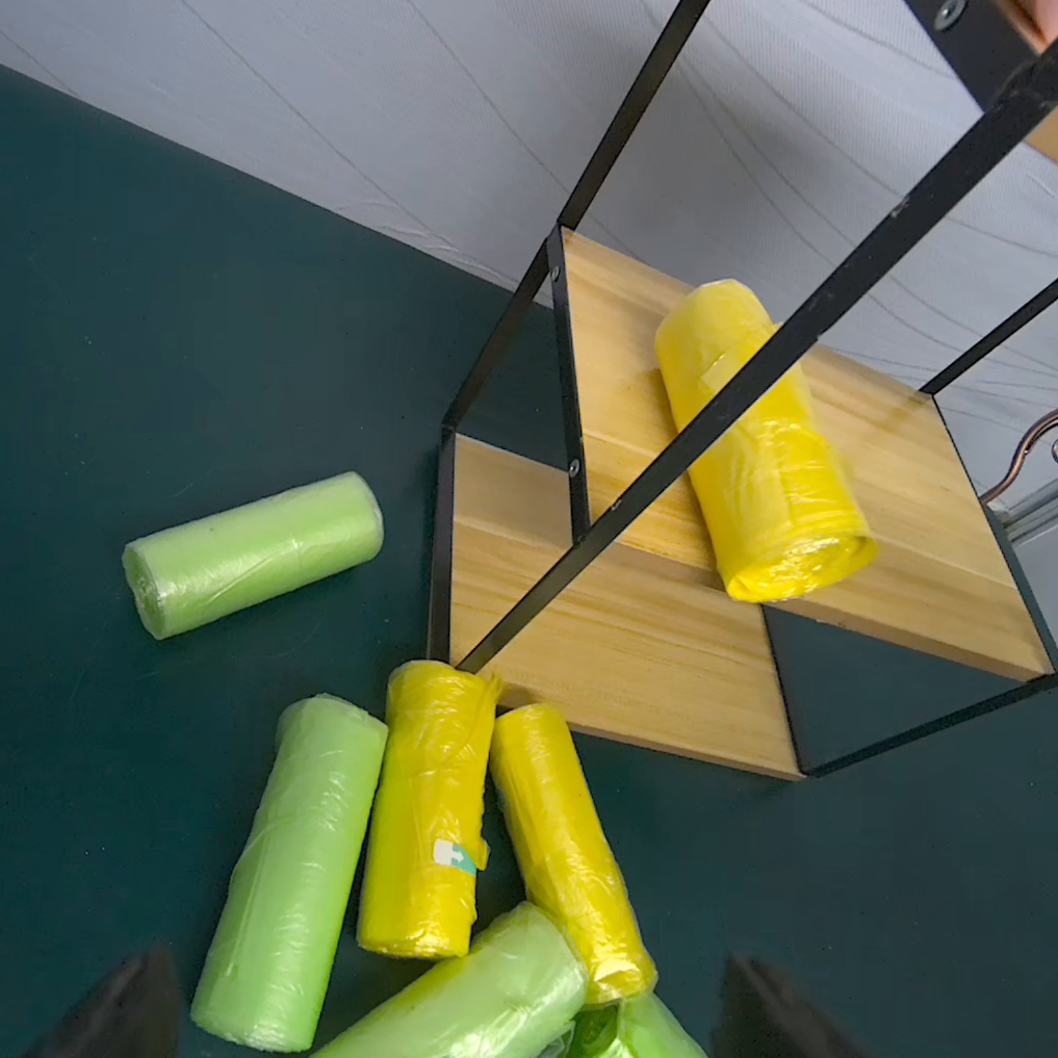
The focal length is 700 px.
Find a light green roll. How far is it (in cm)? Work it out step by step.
Position in the image: (214, 565)
Opposite edges: (133, 594), (380, 512)
Apparent span = √((380 - 133)² + (594 - 512)²) = 260 px
Physical span ≈ 13.9 cm
Depth = focal length × physical span / apparent span = 700 × 13.9 / 260 = 37.4 cm
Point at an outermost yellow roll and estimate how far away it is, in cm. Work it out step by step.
Position in the image: (575, 886)
Opposite edges: (521, 872), (607, 841)
Apparent span = √((607 - 521)² + (872 - 841)²) = 91 px
Physical span ≈ 4.6 cm
Depth = focal length × physical span / apparent span = 700 × 4.6 / 91 = 35.4 cm
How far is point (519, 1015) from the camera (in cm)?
30.5
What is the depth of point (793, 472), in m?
0.272
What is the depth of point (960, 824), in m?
0.550
